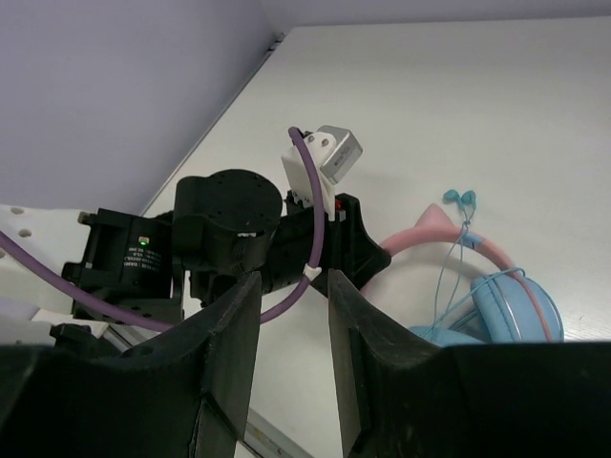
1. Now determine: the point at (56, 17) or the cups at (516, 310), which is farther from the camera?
point at (56, 17)
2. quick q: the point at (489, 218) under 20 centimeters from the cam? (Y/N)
N
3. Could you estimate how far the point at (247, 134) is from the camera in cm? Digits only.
70.8
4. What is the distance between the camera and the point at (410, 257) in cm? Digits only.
45.2
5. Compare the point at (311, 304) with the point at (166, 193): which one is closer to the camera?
point at (311, 304)
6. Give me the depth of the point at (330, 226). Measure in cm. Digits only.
31.9
